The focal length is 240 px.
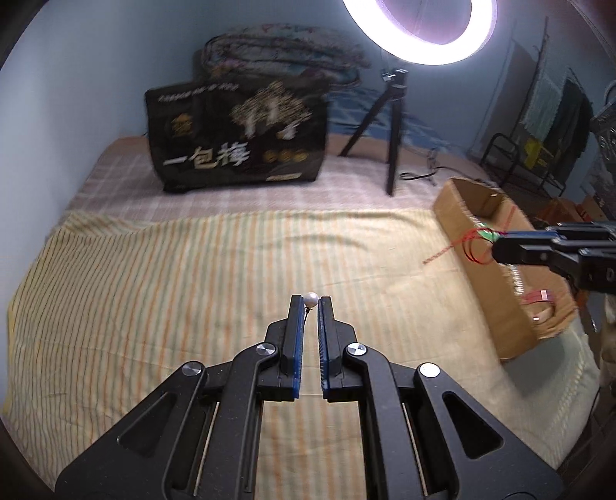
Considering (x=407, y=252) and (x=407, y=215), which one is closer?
(x=407, y=252)

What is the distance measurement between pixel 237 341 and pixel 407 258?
0.669 ft

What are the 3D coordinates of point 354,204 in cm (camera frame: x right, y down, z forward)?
(6.3, -5.2, 31.7)

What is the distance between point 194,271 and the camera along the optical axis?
0.684 ft

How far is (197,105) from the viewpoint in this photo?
0.733ft

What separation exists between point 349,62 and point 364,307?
104.4 centimetres

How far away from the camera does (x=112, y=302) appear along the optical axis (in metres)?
0.163

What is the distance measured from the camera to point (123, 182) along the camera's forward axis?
285mm

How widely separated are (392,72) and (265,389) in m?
0.389

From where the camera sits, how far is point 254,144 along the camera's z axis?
280mm

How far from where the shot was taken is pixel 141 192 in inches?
10.83

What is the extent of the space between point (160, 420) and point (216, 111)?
0.291 meters

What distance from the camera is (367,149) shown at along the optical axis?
46.2 centimetres

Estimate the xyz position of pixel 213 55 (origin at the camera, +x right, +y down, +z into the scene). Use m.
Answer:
(-0.386, -0.762, 0.683)

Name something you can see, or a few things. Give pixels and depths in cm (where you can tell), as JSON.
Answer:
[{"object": "cardboard box", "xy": [497, 292], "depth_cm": 19.3}, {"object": "striped cloth", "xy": [193, 277], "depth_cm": 20.4}, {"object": "black printed bag", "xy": [239, 146], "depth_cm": 27.5}, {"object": "white pearl earring", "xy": [311, 299], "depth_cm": 12.3}, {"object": "ring-light tripod", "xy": [393, 127]}]

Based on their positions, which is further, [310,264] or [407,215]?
[407,215]

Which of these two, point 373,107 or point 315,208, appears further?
point 373,107

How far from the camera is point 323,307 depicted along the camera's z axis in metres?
0.110
